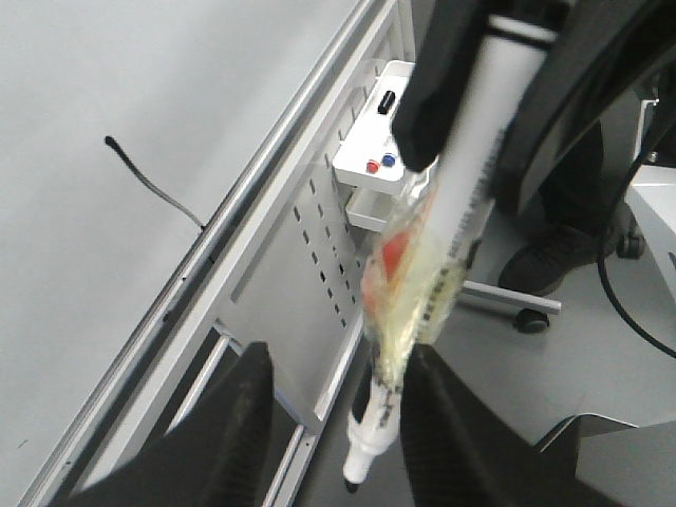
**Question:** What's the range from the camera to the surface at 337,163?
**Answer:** 614 millimeters

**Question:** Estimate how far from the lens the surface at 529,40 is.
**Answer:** 100 millimeters

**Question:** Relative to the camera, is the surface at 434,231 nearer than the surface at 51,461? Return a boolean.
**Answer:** true

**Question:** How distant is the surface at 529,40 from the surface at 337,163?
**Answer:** 518 millimeters

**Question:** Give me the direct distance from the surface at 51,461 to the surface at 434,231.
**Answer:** 311 millimeters

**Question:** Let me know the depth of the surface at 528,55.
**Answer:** 100 millimeters

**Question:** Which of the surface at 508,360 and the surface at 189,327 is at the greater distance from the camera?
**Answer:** the surface at 508,360

